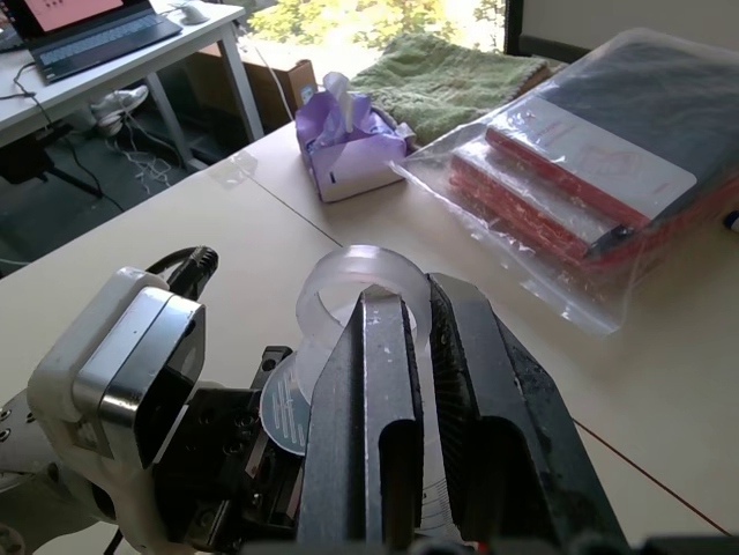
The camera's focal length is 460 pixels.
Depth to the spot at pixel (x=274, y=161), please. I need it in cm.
That's 52.7 cm.

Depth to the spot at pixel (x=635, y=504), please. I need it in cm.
That's 24.1 cm.

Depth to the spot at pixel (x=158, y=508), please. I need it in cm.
That's 15.5 cm.

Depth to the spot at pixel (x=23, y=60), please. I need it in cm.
That's 112.8 cm.

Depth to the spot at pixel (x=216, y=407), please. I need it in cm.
That's 16.9 cm.

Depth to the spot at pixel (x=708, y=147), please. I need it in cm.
That's 32.9 cm.

